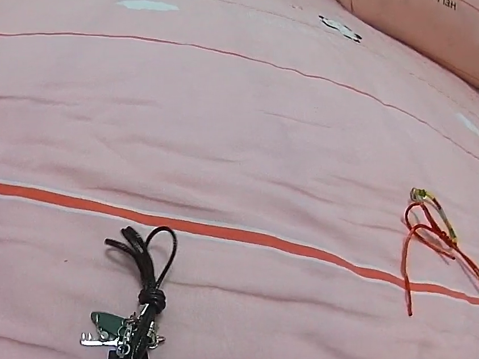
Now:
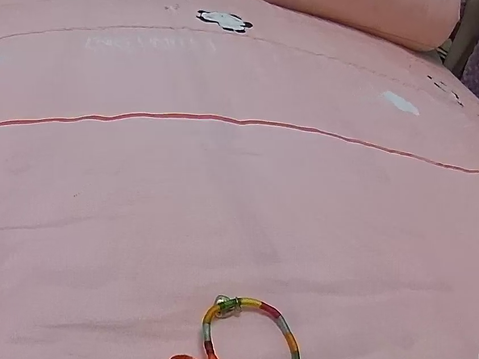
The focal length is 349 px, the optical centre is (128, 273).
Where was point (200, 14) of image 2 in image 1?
[321, 18]
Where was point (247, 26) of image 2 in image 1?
[358, 38]
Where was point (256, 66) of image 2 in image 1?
[378, 70]
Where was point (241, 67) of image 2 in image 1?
[369, 68]
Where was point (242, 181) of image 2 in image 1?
[399, 137]
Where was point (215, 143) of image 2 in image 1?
[377, 111]
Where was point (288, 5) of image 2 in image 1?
[378, 26]
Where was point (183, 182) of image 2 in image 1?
[370, 126]
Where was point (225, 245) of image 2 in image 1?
[404, 167]
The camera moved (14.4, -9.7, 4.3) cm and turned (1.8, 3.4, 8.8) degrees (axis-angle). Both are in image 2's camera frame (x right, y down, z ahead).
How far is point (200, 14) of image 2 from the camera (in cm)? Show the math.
In image 1: (321, 18)
Lens distortion: too large to triangulate
Estimated depth: about 44.5 cm
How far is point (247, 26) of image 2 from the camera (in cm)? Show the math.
In image 1: (358, 38)
Lens distortion: too large to triangulate
Estimated depth: about 42.2 cm
